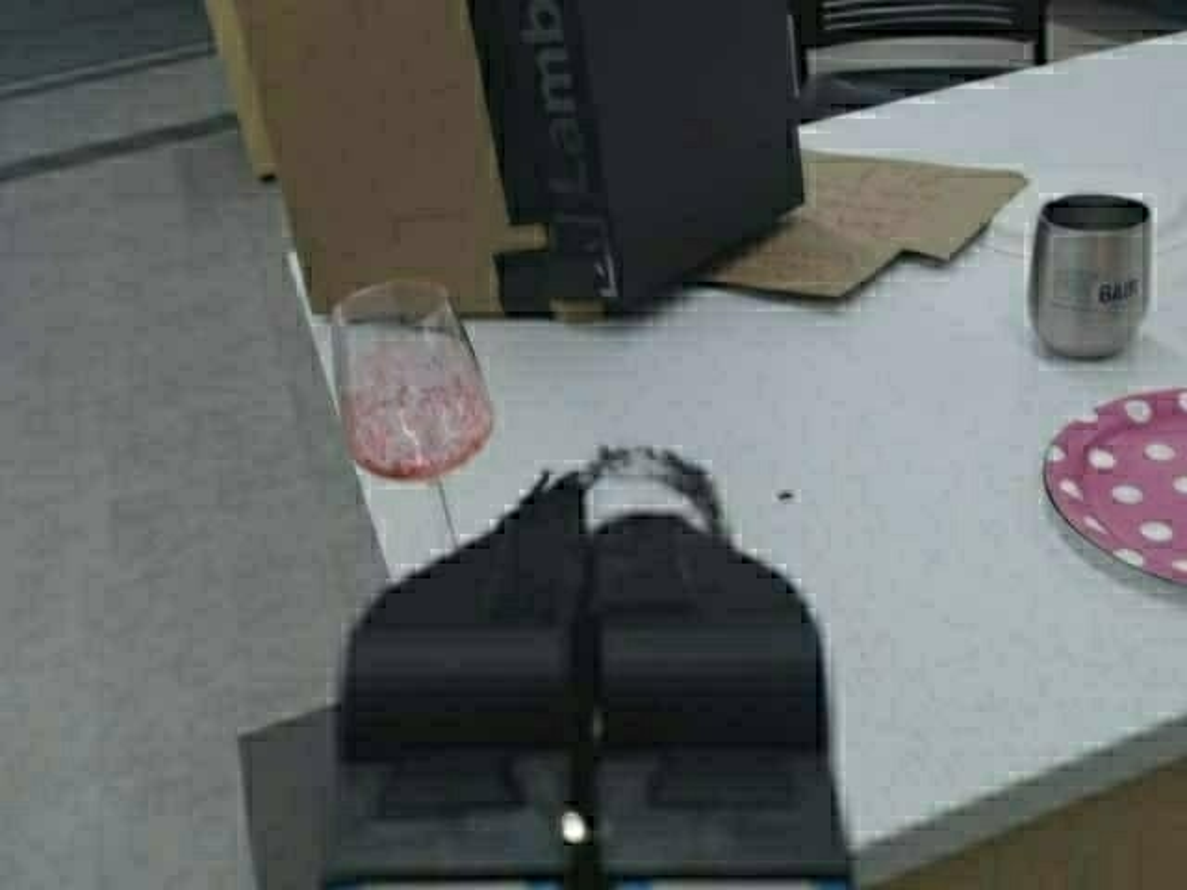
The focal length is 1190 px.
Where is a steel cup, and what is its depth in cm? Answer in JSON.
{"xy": [1093, 277], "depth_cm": 82.4}
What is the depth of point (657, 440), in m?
0.840
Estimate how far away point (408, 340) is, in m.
0.570
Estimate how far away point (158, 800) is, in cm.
172.6
